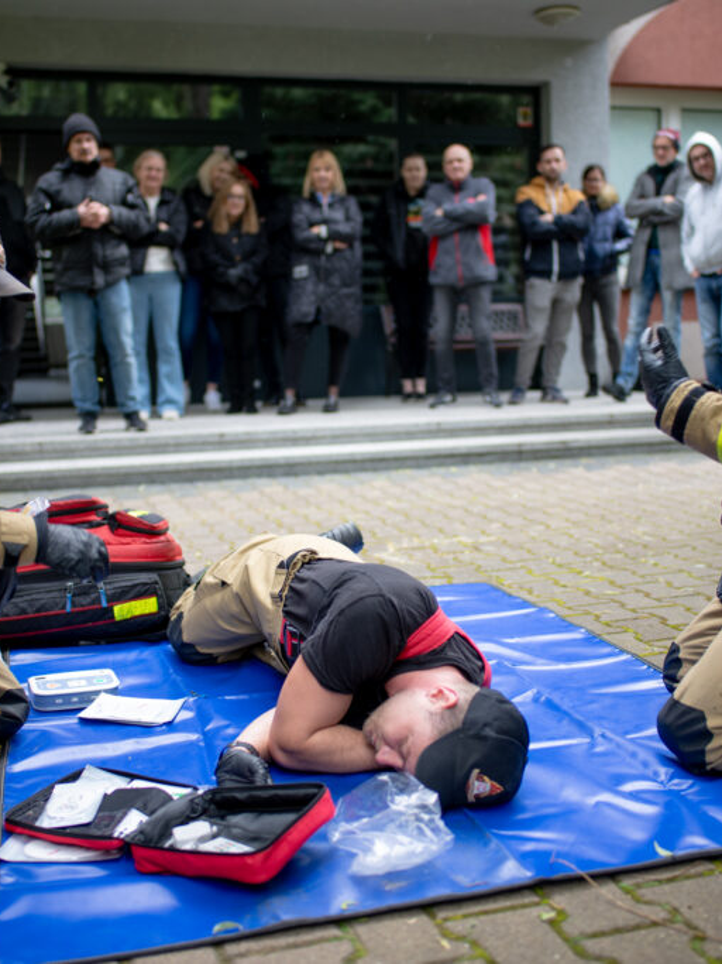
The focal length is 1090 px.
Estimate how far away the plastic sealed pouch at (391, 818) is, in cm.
272.9
